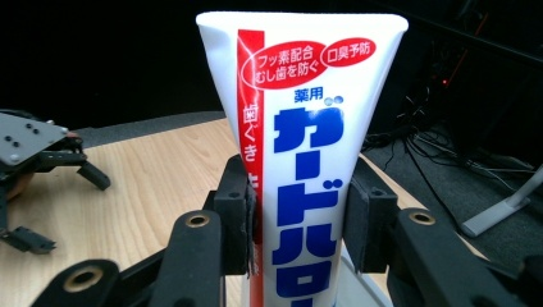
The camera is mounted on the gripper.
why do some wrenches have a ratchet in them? so you can keep turning a nut or bolt without lifting the wrench off and repositioning it each time.
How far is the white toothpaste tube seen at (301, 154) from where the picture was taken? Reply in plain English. Around 3.0 inches.
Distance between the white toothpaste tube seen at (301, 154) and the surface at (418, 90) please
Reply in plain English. Around 70.0 inches, point to point.
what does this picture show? a white tube with blue and red japanese lettering is held upright between black gripper fingers, with a light wooden table and some cables on the floor behind it.
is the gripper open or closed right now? partly open, closed around an item
